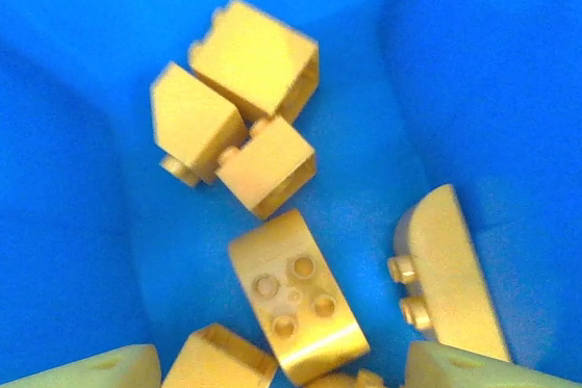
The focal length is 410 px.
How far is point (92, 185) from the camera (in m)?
0.16
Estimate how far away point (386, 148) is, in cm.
17.2
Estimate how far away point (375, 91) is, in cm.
17.5
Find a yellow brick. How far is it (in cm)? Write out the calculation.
Pixel: (261, 63)
Edge pixels: (210, 31), (307, 99)
Size in pixels = √((307 - 210)² + (99 - 31)²) = 118 px
Real size ≈ 4.7 cm
Distance = focal length × real size / size in pixels = 410 × 4.7 / 118 = 16.3 cm
